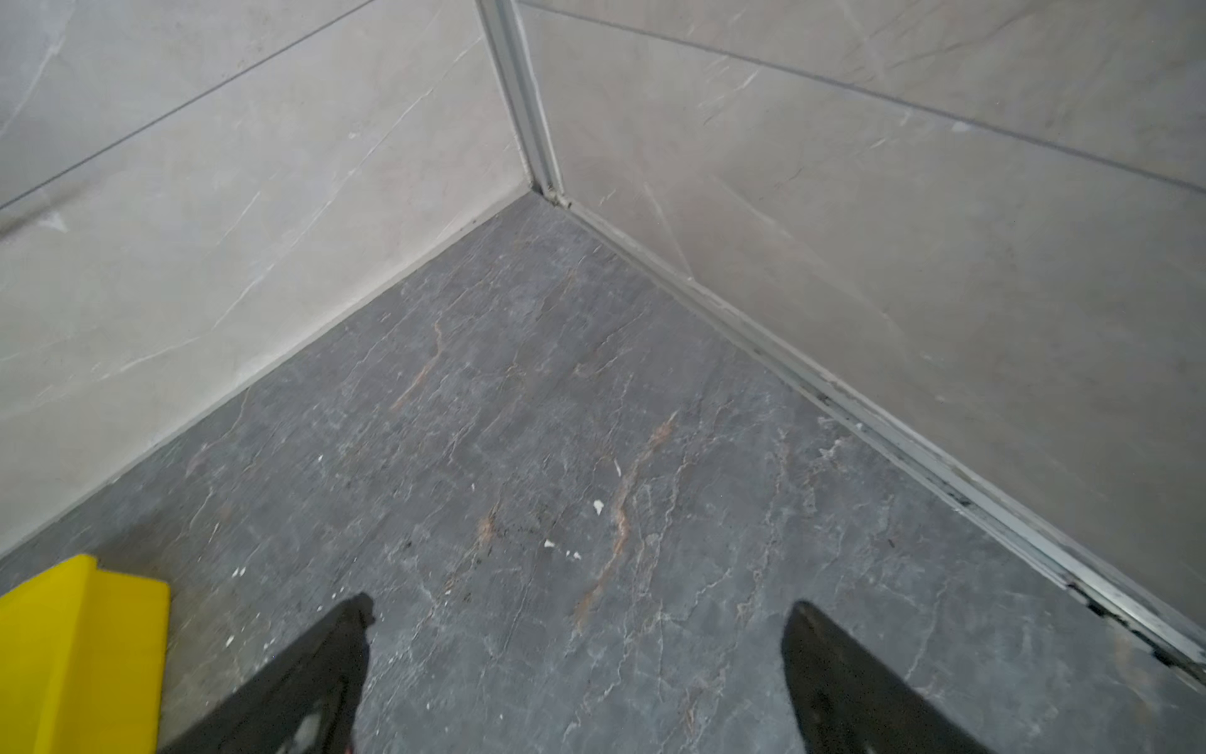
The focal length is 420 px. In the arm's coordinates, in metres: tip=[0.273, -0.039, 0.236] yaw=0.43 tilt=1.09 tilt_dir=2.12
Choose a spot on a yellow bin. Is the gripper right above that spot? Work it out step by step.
Yellow bin: pixel (81, 619)
Where the gripper would land: (657, 660)
Error right in the picture ~ -0.405 m
Error up in the picture ~ 0.028 m
Picture right, in the arm's axes = (cos(yaw), sin(yaw)) = (cos(0.43), sin(0.43)) = (0.909, 0.417)
Picture up, in the arm's axes = (-sin(yaw), cos(yaw)) = (-0.417, 0.909)
Move = error right * picture right + error up * picture up = -0.405 * (0.909, 0.417) + 0.028 * (-0.417, 0.909) = (-0.380, -0.143) m
Goal = tip + move = (0.273, -0.039) + (-0.380, -0.143) = (-0.107, -0.182) m
Length of the move = sqrt((-0.380)**2 + (-0.143)**2) = 0.406 m
Lined up (within 0.02 m)? 0.406 >= 0.02, so no
